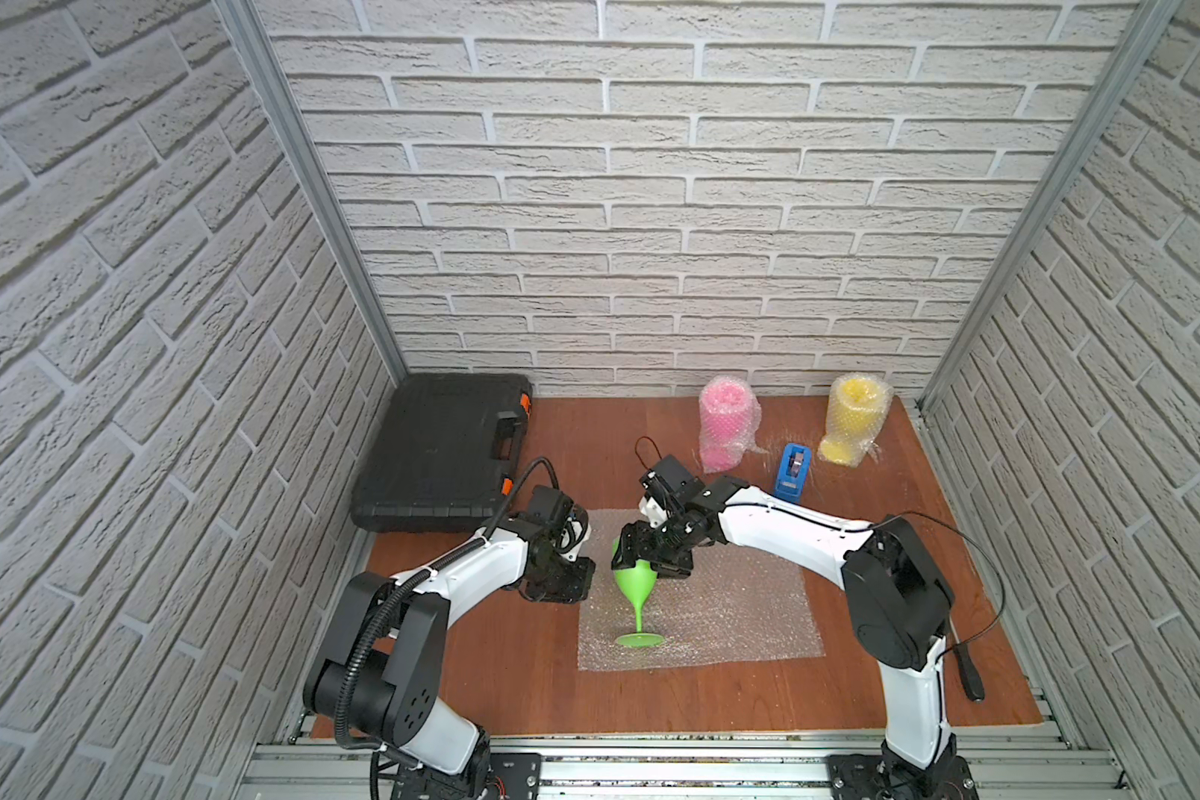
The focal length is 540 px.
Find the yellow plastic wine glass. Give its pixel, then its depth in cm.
(853, 416), 99.2 cm
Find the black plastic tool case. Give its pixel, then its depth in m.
(440, 456), 1.030 m
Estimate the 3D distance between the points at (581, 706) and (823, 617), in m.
0.42
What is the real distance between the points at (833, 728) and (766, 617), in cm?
18.6
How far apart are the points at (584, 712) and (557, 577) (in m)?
0.22
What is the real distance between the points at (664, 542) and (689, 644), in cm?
20.4
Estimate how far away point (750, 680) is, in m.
0.85
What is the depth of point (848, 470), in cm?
111.1
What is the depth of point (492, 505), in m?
0.96
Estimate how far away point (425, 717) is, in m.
0.48
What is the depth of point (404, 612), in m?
0.49
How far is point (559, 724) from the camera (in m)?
0.81
